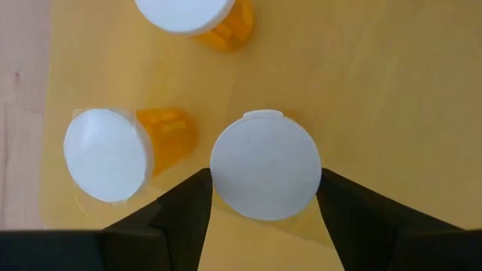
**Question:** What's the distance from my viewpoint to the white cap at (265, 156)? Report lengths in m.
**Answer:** 0.096 metres

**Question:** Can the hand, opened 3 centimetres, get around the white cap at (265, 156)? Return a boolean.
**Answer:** false

